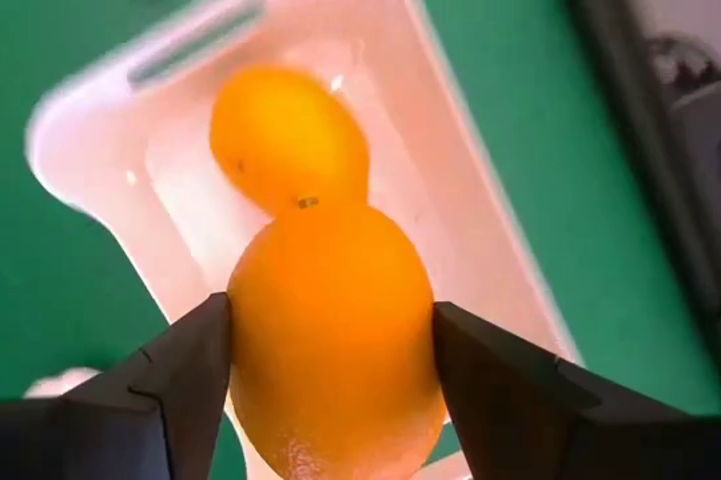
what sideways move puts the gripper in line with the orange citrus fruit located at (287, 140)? In the left-right direction, the orange citrus fruit located at (287, 140) is displaced from the claw by 1.6 cm left.
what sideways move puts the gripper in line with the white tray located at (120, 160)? In the left-right direction, the white tray is displaced from the claw by 9.9 cm left.
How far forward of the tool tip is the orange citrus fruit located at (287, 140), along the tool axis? The forward distance from the fingertips along the gripper's axis to the orange citrus fruit located at (287, 140) is 6.6 cm.
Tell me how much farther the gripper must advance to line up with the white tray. The approach depth from the fingertips to the white tray is about 11.7 cm.
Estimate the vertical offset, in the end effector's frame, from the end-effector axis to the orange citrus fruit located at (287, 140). In the eye-in-hand camera, the up/down gap between the gripper's aim and the orange citrus fruit located at (287, 140) is 3.4 cm up.
